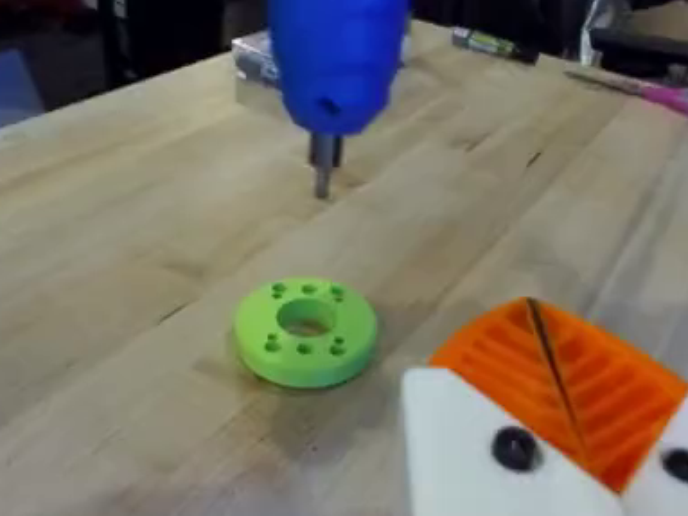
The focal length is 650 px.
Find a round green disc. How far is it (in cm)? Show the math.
Location: (306, 319)
Endpoints: (236, 332), (376, 332)
Apparent span = 376 - 236 = 140 px
True span ≈ 8.5 cm
Distance = focal length × true span / apparent span = 650 × 8.5 / 140 = 39.5 cm
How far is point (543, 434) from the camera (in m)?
0.120
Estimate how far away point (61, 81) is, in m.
2.734
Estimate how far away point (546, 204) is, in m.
0.594
